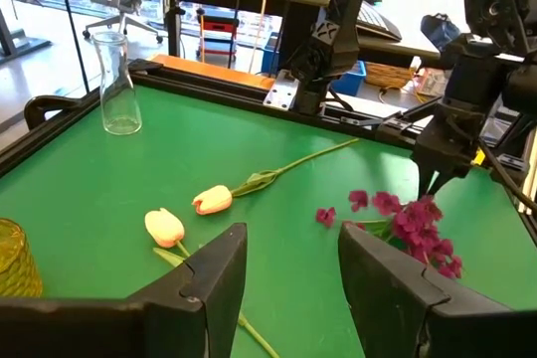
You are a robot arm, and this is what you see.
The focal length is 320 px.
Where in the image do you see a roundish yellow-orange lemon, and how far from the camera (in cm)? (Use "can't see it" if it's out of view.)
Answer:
can't see it
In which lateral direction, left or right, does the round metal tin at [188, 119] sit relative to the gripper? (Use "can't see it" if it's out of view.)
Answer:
can't see it
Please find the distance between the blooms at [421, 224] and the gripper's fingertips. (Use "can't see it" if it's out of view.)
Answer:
30.9 centimeters
